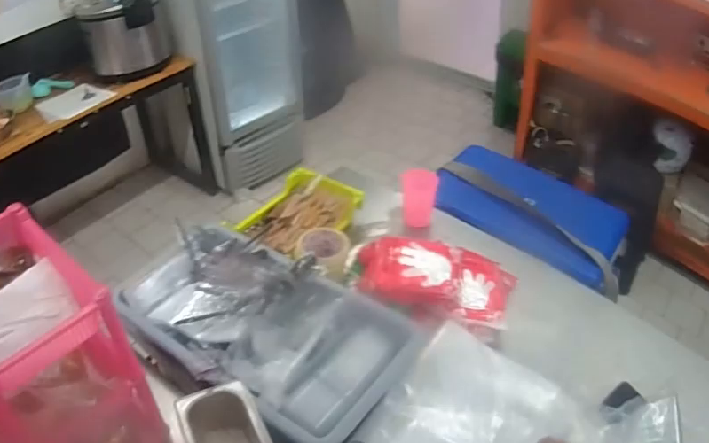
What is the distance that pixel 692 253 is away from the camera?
1.989 m

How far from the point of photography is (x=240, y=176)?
7.958ft

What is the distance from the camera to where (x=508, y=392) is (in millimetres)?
836

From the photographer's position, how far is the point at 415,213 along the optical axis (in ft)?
3.885

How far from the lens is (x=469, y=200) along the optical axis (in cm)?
122.9

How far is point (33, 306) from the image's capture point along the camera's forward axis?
56.1 cm

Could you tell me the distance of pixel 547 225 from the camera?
3.965 ft

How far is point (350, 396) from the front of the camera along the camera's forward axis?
77.0 centimetres

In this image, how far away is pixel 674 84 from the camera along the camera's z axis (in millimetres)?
2048
